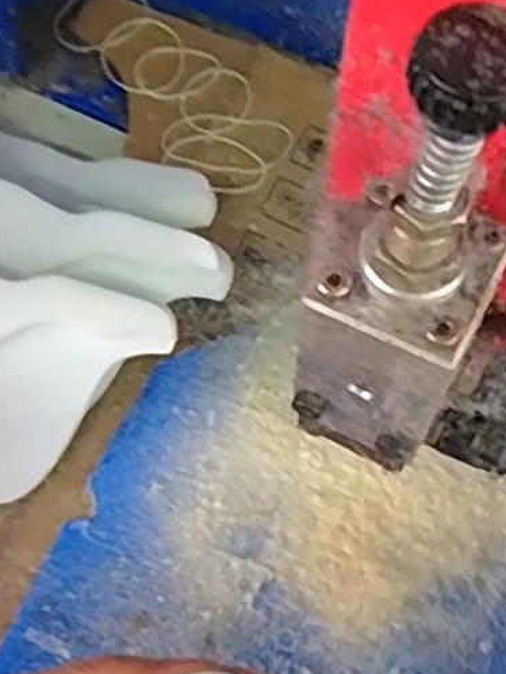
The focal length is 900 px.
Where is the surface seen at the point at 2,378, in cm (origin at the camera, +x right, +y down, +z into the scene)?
(-13.1, 2.3, 47.0)

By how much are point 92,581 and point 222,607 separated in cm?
7.0

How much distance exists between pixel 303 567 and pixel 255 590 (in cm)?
2.8

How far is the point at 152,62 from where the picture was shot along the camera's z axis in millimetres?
604

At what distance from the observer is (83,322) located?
467 mm

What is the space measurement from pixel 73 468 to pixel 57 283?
0.102 metres

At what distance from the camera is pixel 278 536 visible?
47.4 cm

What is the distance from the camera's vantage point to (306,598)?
18.14 inches

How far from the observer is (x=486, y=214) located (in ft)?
0.621

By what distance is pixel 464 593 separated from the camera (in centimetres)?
46.3

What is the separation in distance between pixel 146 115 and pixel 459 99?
478 millimetres

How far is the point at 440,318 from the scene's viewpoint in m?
0.179

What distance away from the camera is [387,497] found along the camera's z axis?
1.586 feet

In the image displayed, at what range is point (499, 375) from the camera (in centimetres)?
20.6

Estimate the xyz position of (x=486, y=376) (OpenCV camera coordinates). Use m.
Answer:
(0.053, 0.010, 0.206)

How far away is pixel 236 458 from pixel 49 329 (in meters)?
0.121

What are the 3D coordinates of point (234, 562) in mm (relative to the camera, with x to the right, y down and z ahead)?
(-10, 120, 468)
